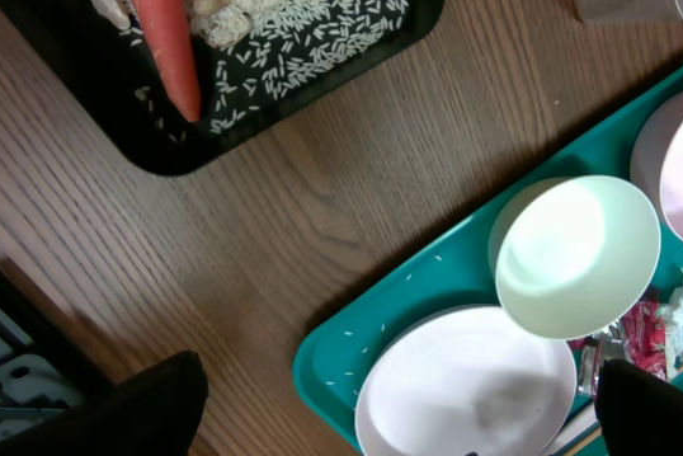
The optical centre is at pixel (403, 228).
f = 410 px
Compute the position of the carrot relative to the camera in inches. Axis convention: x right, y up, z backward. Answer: (-4.6, 4.0, -8.0)
